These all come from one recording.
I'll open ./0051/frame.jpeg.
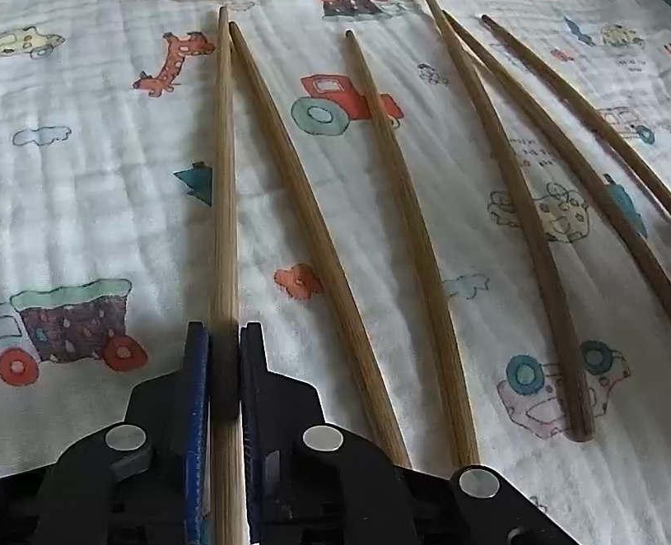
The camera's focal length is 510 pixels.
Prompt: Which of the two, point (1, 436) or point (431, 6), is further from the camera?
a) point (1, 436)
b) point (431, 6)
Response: b

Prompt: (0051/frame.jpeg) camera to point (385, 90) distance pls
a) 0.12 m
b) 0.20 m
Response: b

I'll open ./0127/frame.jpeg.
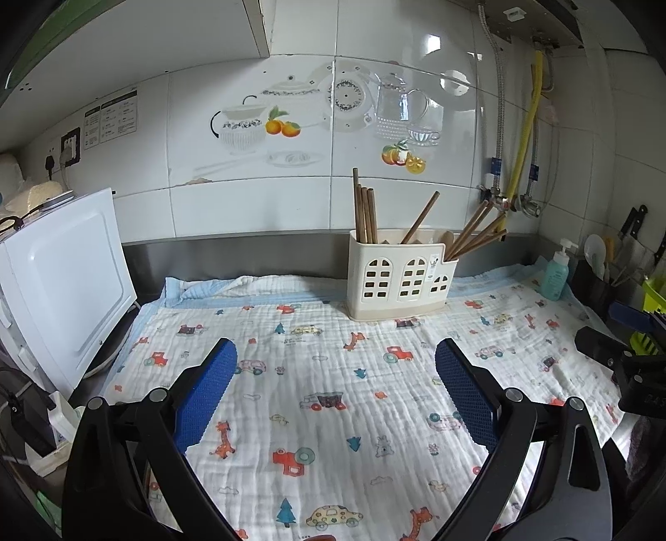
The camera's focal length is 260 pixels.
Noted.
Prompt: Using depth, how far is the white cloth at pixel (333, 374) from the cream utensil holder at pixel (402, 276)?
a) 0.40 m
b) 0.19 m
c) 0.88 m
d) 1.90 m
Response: b

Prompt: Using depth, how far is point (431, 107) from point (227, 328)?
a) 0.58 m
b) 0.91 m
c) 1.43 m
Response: a

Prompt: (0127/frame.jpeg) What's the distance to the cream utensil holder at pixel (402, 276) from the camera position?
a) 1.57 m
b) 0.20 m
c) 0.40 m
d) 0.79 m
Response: c

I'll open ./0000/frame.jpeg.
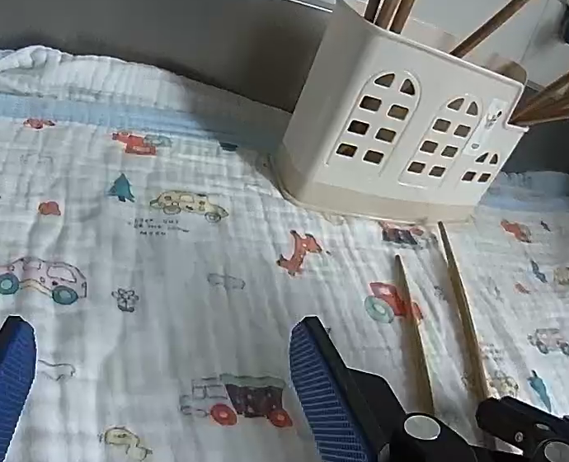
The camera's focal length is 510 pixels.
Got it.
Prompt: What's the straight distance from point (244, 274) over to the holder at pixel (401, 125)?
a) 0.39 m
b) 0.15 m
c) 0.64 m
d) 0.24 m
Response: b

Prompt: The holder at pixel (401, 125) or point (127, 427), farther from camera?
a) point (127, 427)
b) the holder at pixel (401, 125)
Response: b

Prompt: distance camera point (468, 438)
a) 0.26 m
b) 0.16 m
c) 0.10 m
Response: a

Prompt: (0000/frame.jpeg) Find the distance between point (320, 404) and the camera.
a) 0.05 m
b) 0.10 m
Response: b

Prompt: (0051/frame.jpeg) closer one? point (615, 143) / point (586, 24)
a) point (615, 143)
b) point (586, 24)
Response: a

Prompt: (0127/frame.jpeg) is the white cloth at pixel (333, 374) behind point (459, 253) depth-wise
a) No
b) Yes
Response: a

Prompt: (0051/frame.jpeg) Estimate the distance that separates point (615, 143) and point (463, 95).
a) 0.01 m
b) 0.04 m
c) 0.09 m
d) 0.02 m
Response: c

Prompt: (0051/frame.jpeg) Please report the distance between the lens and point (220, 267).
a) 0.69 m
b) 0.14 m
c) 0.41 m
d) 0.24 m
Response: b

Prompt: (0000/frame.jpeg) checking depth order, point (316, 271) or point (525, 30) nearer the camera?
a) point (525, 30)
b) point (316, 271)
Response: b

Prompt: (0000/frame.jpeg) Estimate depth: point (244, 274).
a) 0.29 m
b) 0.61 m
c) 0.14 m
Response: a

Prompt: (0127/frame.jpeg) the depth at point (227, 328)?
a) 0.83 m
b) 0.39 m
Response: b

